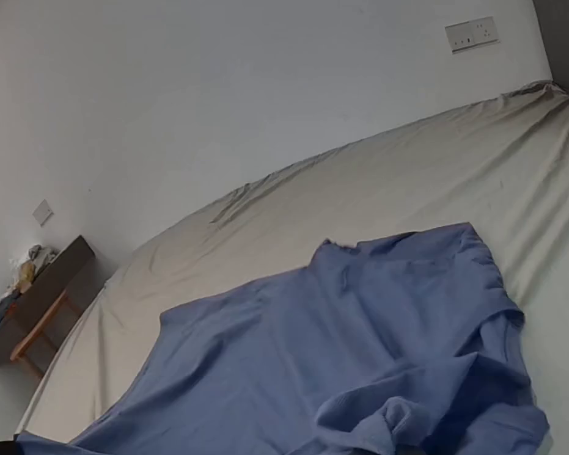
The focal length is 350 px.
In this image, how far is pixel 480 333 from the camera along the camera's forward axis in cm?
27.5

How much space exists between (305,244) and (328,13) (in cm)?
87.6

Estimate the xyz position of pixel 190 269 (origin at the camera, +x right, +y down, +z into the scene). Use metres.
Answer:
(-0.262, 0.105, 0.956)

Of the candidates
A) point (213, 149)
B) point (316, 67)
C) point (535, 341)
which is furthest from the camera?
point (213, 149)

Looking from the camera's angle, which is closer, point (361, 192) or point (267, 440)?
point (267, 440)

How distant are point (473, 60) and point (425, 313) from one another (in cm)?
109.5

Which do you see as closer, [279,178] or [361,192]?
[361,192]

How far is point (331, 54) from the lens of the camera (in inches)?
45.37

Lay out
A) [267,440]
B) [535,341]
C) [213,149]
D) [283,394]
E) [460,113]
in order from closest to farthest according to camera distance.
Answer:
[535,341], [267,440], [283,394], [460,113], [213,149]

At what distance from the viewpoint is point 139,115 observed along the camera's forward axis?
141.5 centimetres

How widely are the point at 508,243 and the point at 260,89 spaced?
1099mm

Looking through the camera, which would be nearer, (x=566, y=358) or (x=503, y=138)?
(x=566, y=358)

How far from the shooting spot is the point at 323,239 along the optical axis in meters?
0.68

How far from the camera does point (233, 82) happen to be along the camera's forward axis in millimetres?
1278

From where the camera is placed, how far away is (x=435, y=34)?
1.03 m

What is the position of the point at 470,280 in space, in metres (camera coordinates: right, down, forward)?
(0.204, 0.054, 0.341)

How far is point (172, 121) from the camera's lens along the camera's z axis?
4.595 ft

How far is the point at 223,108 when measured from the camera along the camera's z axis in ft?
4.37

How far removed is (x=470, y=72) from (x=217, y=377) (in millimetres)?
1213

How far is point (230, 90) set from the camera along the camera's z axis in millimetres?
1294

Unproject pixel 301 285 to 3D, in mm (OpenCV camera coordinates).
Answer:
(25, 86, 517)

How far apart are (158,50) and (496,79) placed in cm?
127.4

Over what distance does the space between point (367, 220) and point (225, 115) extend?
0.91m
